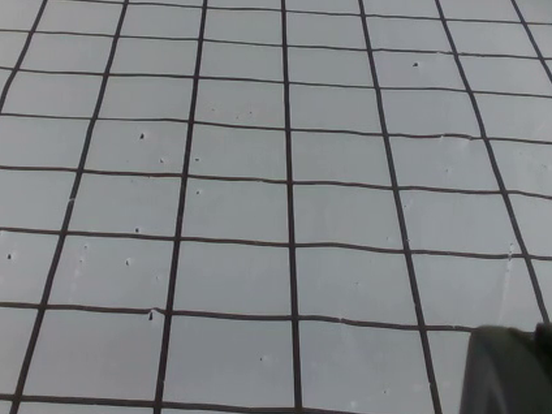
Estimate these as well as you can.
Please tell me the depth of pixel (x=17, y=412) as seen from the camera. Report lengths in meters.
Approximately 0.268m.

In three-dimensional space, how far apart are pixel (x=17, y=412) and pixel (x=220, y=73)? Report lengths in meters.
Somewhere around 0.222m.

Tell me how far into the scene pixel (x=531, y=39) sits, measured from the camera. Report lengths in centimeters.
It's about 47.2cm away.

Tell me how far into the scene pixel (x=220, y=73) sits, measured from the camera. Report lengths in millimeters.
I'd estimate 427mm.

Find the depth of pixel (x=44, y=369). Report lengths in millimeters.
It's about 281mm away.

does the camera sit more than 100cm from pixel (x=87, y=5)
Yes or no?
No.

